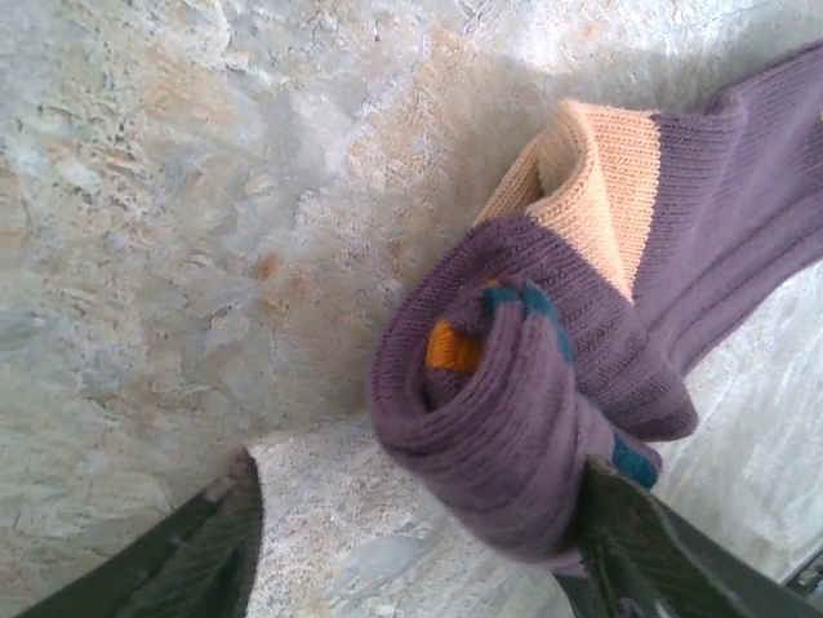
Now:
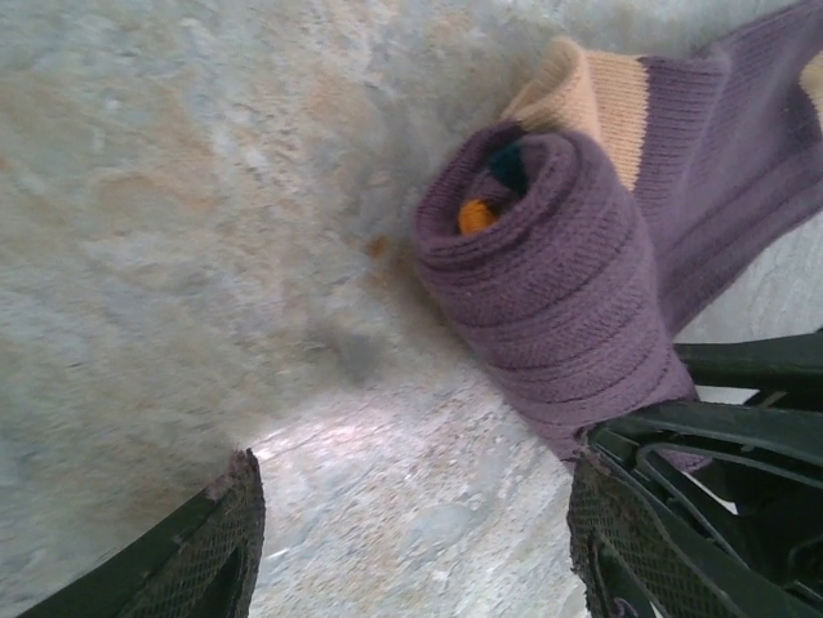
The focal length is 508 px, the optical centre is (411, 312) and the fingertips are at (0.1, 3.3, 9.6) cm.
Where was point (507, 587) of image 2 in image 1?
[467, 609]
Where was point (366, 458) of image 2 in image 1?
[280, 503]
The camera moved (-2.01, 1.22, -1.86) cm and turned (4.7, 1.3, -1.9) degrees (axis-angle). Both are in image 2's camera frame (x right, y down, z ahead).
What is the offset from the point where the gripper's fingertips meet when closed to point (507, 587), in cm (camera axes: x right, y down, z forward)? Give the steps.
Same point in image 1: (467, 609)
Lens distortion: small
With the camera's turn undone = (467, 609) rotated by (-4.7, -1.3, 1.9) degrees = (447, 669)
Disparity in y = 669 - 587 = 82 px
Pixels from centre = 669 - 312 = 357 px
Depth = (focal length * move down - pixels from centre * move ahead) / disparity = (508 * 1.22 - 357 * (-1.86)) / 82 = (619.76 - (-664.02)) / 82 = 1283.78 / 82 = 15.7 cm
Right of the camera ~ 3.0 cm
Down from the camera ~ 8.7 cm
From the fingertips = (right, down, depth) - fingertips = (3.0, 8.7, 15.7) - (0.1, 3.3, 9.6) = (2.9, 5.4, 6.1) cm
If I closed now, would that point be between the fingertips? no
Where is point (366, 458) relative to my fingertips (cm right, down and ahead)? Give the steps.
Same point in image 1: (280, 503)
Lens distortion: small
With the camera's turn undone = (280, 503) rotated by (-4.7, -1.3, 1.9) degrees = (256, 549)
Disparity in x = 256 - 366 = -110 px
Pixels from centre = 256 - 411 = -155 px
Depth = (focal length * move right - pixels from centre * move ahead) / disparity = (508 * (-2.01) - (-155) * (-1.86)) / (-110) = (-1021.08 - 288.3) / (-110) = -1309.38 / (-110) = 11.9 cm
Right of the camera = (x - centre x) * depth / focal length = (366 - 411) * 11.9 / 508 = -1.1 cm
Down from the camera = (y - centre y) * depth / focal length = (458 - 312) * 11.9 / 508 = 3.4 cm
From the fingertips = (right, down, depth) - fingertips = (-1.1, 3.4, 11.9) - (0.1, 3.3, 9.6) = (-1.2, 0.1, 2.3) cm
If I closed now, would that point be between the fingertips? no
